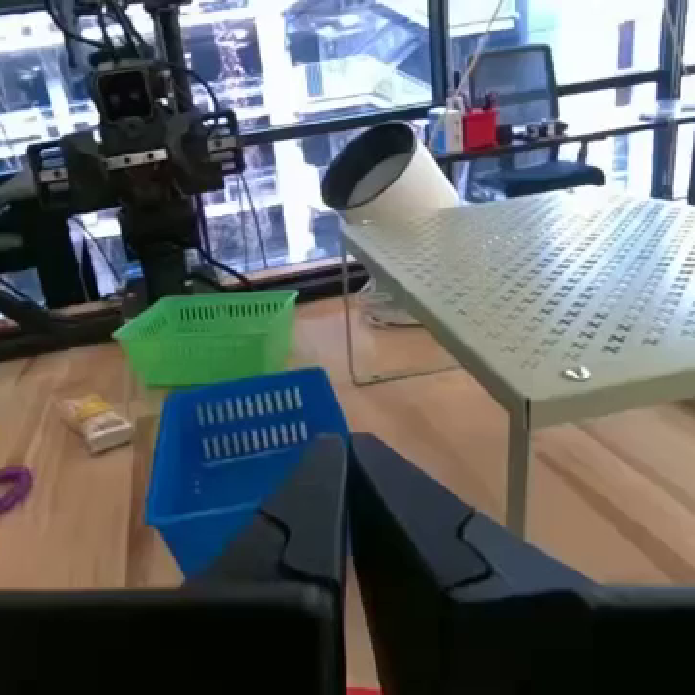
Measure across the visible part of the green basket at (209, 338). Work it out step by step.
Actual size: about 15.7 cm
Edge pixels: (123, 345), (290, 333)
Size in the image = sqrt((290 - 123)^2 + (345 - 333)^2) = 167 px
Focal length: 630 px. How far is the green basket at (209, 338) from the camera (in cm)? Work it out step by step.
Distance from the camera = focal length * actual size / size in the image = 630 * 15.7 / 167 = 59.2 cm
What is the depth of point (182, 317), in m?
0.68
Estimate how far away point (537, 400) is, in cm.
20.5
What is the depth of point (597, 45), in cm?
336.7
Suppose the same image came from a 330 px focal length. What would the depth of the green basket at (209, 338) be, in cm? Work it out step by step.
Distance from the camera = focal length * actual size / size in the image = 330 * 15.7 / 167 = 31.0 cm
